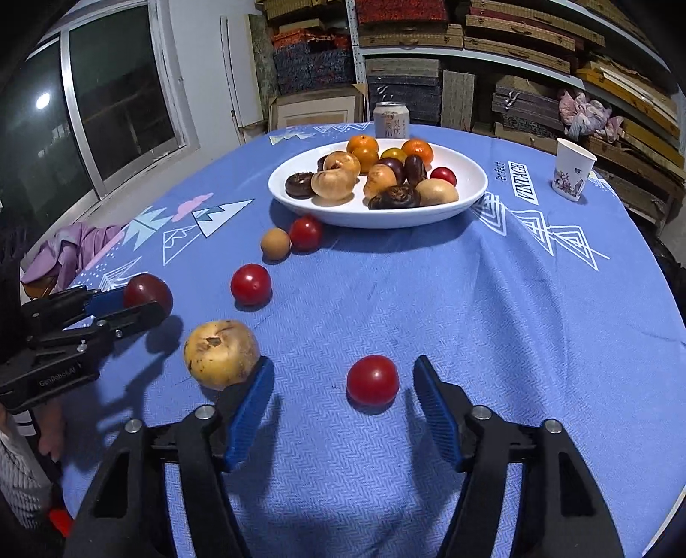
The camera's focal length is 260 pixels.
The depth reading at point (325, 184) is 0.256 metres.
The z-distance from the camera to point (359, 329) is 0.174 metres.
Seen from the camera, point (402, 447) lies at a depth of 0.118 metres.
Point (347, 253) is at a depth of 0.229 metres.
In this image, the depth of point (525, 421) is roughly 0.111 metres.
